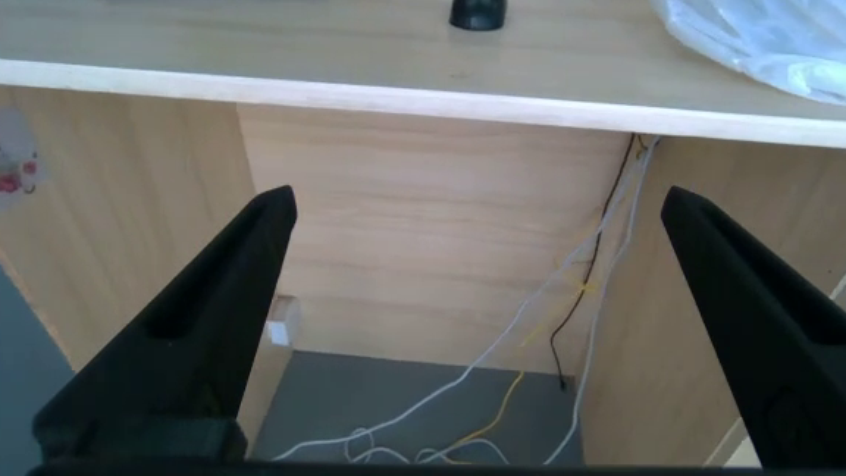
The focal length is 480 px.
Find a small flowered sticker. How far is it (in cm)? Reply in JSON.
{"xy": [8, 157], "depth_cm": 46.6}
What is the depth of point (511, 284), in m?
1.016
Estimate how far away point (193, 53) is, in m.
0.361
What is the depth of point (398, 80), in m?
0.331
